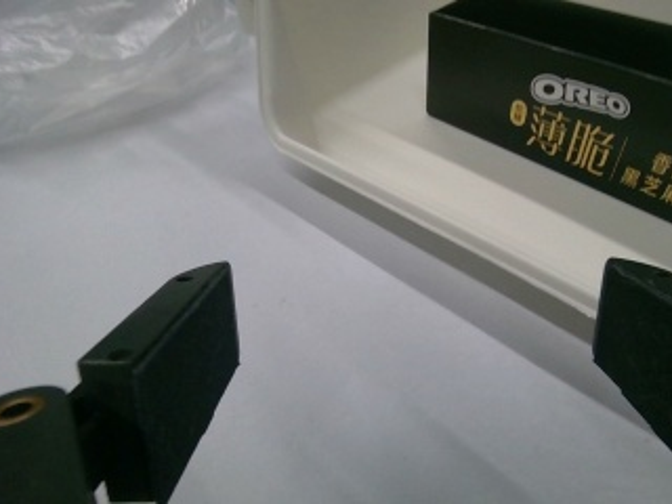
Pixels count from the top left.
From the camera's viewpoint, the closer of the spot at column 670, row 183 and the cream rectangular tray at column 374, row 148 is the spot at column 670, row 183.
The spot at column 458, row 395 sits 13.6 cm from the camera.
Comparing how far the black Oreo box at column 658, row 148 and the spot at column 454, row 192 are from the camera, the farther is the spot at column 454, row 192.
The distance from the camera to the spot at column 114, row 28 comes out to 22.8 cm.
Comparing the spot at column 202, row 460 and the spot at column 345, row 257, the smaller distance from the camera belongs to the spot at column 202, row 460.
As far as I can tell, the spot at column 158, row 431 is 6.7 cm from the camera.
